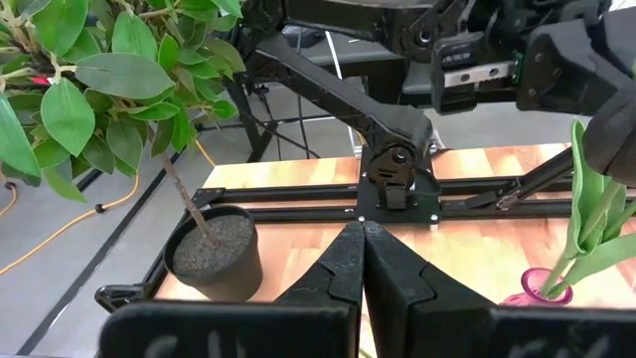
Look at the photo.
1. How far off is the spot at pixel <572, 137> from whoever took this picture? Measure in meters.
0.155 m
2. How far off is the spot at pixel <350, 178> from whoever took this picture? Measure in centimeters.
60.2 cm
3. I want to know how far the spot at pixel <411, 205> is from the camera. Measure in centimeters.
49.4 cm
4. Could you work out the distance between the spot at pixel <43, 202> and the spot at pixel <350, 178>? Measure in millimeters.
2774 mm
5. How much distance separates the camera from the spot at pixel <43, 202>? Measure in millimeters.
2374 mm
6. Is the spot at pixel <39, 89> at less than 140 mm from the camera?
no
